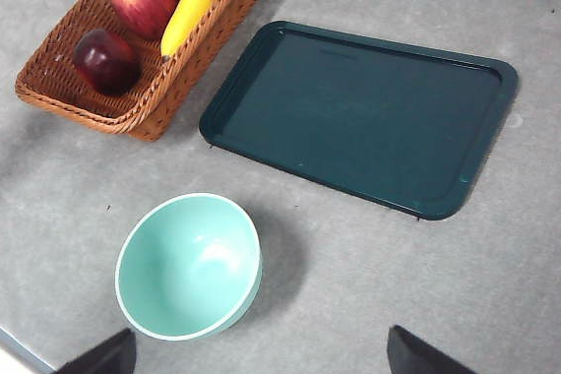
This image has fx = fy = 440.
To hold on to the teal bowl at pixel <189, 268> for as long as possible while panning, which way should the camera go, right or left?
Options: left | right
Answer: left
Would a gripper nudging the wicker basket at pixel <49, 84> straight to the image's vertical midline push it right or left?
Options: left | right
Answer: right
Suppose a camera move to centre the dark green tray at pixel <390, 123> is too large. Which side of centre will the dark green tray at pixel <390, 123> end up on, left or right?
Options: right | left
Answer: left
